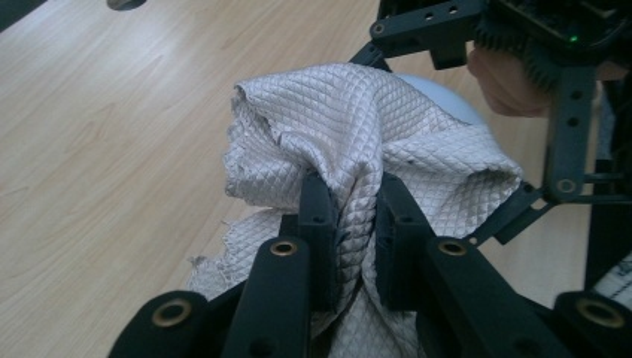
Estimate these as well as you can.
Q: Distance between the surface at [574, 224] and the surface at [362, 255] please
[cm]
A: 23.3 centimetres
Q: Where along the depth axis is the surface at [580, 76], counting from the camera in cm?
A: 11.5 centimetres
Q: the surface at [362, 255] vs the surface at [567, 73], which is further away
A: the surface at [567, 73]
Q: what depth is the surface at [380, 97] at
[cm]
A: 10.7 centimetres
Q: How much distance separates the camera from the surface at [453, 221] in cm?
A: 11.0 centimetres
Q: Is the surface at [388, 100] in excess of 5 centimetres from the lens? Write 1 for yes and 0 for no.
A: 1
